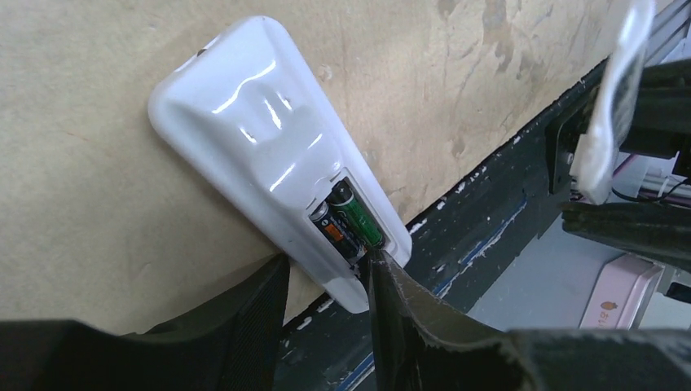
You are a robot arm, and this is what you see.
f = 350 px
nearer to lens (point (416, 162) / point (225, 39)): point (225, 39)
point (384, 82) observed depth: 15.8 centimetres
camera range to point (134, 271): 11.2 centimetres
